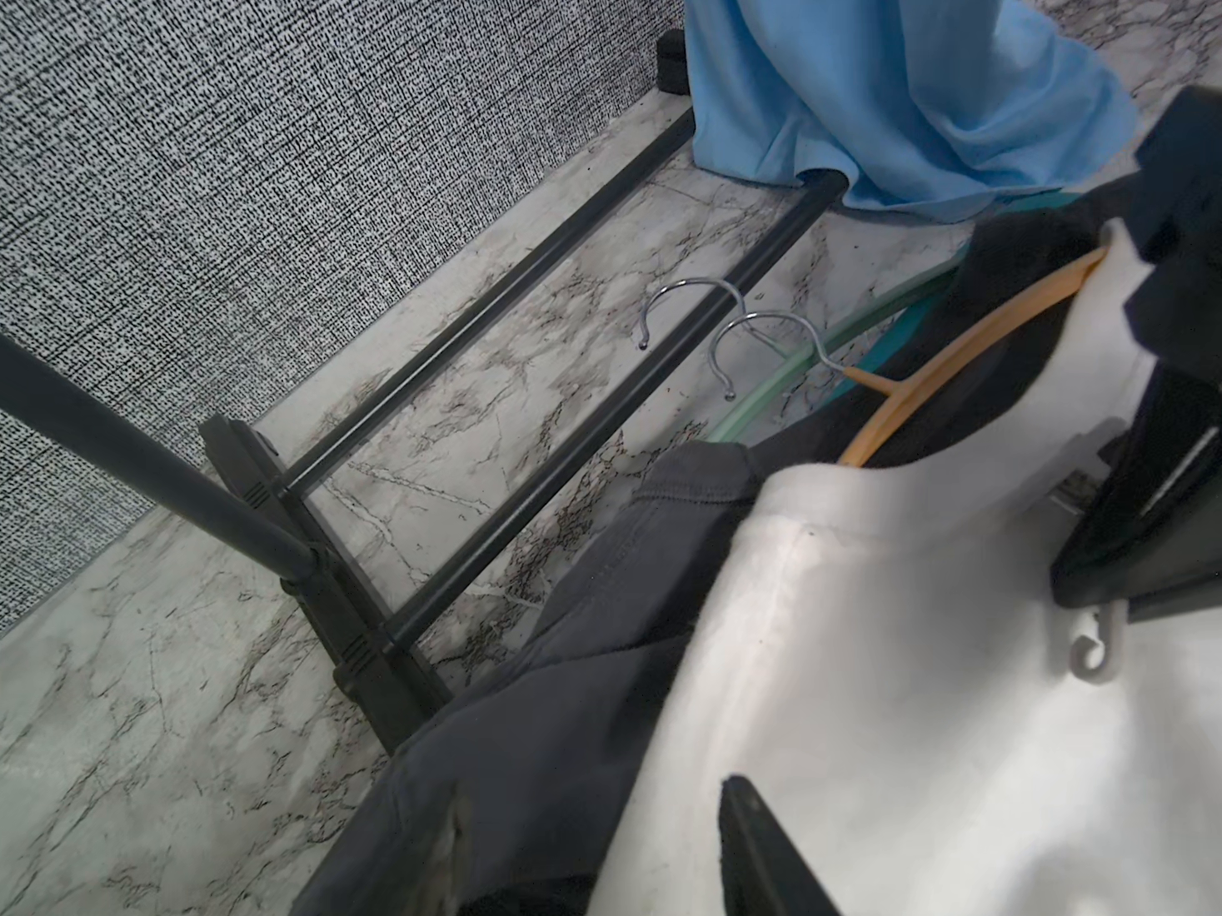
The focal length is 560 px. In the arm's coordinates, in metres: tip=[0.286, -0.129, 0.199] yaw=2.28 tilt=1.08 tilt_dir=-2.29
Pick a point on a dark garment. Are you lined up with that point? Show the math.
Dark garment: at (596, 688)
Spot straight below the gripper: (621, 824)
Gap right in the image: about -0.009 m
Gap up in the image: about 0.034 m
Image right, in the arm's axes = (cos(yaw), sin(yaw)) = (cos(2.28), sin(2.28)) = (-0.651, 0.759)
Image up, in the arm's axes = (-sin(yaw), cos(yaw)) = (-0.759, -0.651)
Move = gap right * image right + gap up * image up = -0.009 * (-0.651, 0.759) + 0.034 * (-0.759, -0.651) = (-0.020, -0.029) m
Target = tip + move = (0.286, -0.129) + (-0.020, -0.029) = (0.266, -0.158) m
Length of the move = sqrt((-0.020)^2 + (-0.029)^2) = 0.035 m
Lined up (within 0.02 m)? 0.035 >= 0.02, so no
